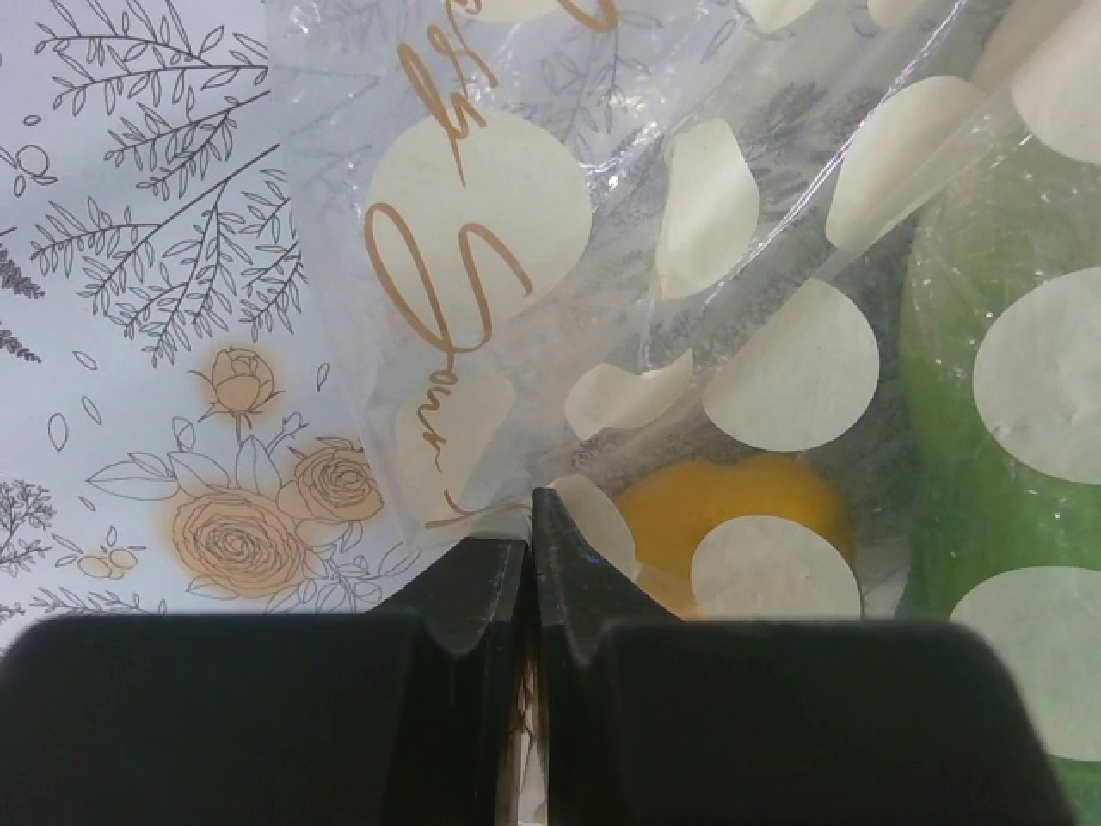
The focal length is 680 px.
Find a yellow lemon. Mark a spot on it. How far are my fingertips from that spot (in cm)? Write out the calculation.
Where the fingertips would meet: at (530, 501), depth ≈ 14.9 cm
Yellow lemon: at (671, 508), depth ≈ 12.8 cm
Forward = object depth − fingertip depth = 12.8 − 14.9 = -2.1 cm
Right of the fingertips ≈ 2.7 cm
Down from the fingertips ≈ -0.1 cm
Total distance = √(forward² + right² + down²) = √((-2.1)² + 2.7² + (-0.1)²) = 3.4 cm
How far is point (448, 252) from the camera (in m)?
0.157
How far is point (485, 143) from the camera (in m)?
0.147
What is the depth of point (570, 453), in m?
0.162
